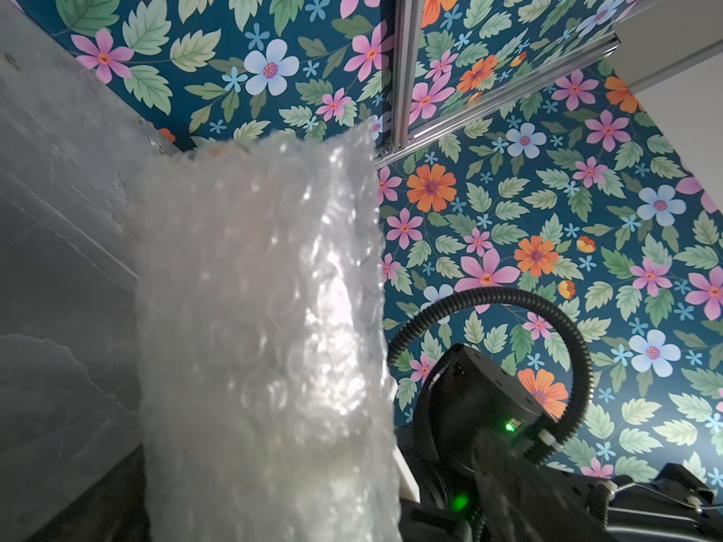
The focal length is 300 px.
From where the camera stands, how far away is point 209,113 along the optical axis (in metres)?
0.442

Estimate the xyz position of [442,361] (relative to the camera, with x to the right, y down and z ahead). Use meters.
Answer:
(0.055, 0.059, 0.220)

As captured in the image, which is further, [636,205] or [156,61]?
[636,205]

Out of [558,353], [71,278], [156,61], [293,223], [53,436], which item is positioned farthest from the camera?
[558,353]

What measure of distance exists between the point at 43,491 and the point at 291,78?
1.658 feet

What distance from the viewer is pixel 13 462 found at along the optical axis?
0.129 meters

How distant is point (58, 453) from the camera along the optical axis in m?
0.148

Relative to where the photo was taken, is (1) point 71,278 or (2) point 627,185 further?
(2) point 627,185

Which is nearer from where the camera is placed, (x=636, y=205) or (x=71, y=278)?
(x=71, y=278)

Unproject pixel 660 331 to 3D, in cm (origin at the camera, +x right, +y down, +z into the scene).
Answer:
(62.0, 12.0, 70.7)

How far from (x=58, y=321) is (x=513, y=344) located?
768 millimetres

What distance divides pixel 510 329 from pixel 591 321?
16.6 centimetres

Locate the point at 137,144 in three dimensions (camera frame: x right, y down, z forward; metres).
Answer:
(-0.261, -0.138, 0.327)

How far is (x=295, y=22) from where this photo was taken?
391 mm

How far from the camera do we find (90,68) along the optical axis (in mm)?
317

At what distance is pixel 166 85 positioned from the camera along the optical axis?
376mm

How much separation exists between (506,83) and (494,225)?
30.5 cm

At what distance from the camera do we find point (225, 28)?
1.174ft

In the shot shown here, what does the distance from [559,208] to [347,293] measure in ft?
2.706

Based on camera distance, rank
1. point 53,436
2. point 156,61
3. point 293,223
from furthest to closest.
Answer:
1. point 156,61
2. point 53,436
3. point 293,223

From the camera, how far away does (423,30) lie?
0.487m

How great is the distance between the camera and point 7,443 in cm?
12.9

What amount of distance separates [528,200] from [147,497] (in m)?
0.832
